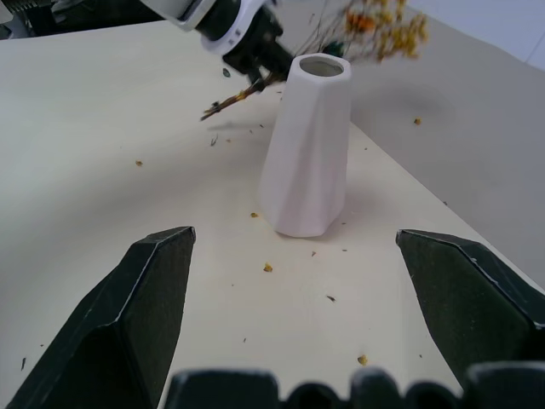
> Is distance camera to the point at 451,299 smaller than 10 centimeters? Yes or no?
yes
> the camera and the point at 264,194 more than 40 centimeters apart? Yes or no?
no
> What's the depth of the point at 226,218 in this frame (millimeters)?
approximately 317 millimeters
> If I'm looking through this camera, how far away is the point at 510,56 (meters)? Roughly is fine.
approximately 0.60 meters
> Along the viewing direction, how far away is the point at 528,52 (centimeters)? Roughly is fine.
approximately 56 centimeters
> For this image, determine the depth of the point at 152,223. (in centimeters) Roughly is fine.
approximately 31 centimeters
